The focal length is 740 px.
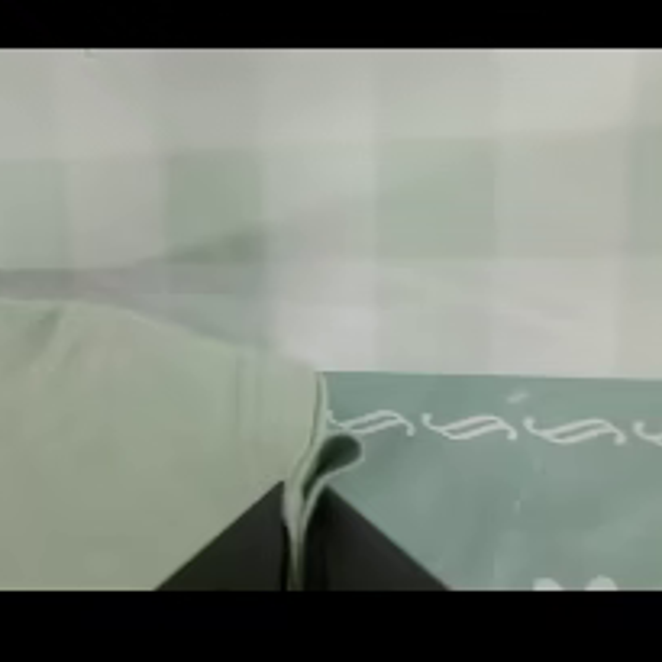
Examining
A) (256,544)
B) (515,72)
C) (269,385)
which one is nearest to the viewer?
(256,544)

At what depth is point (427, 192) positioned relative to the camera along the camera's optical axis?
0.824ft

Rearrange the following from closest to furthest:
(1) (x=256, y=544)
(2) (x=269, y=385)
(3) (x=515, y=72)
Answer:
(1) (x=256, y=544), (3) (x=515, y=72), (2) (x=269, y=385)

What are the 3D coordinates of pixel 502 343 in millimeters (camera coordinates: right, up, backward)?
(58, -4, -255)

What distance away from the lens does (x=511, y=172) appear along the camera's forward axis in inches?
9.64

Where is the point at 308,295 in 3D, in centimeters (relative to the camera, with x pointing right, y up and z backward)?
(-0.8, 1.3, -26.6)

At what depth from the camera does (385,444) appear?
26.9cm

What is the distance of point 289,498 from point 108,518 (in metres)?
0.15

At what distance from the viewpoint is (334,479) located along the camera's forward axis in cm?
27.7

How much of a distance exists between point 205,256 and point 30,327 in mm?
80

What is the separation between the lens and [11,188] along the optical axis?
28.2cm

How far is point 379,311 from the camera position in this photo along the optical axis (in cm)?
26.2

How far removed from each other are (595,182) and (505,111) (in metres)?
0.04

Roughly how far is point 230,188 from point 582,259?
122mm

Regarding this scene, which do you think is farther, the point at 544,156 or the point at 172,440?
the point at 172,440

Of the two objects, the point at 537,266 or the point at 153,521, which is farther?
the point at 153,521

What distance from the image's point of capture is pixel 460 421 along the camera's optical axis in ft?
0.86

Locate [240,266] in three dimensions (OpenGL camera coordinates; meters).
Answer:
(-0.033, 0.024, -0.269)

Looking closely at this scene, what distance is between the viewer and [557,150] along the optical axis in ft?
0.79

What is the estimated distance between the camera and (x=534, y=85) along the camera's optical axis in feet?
0.78

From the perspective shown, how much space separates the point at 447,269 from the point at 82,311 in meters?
0.14

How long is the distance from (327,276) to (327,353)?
0.03 meters
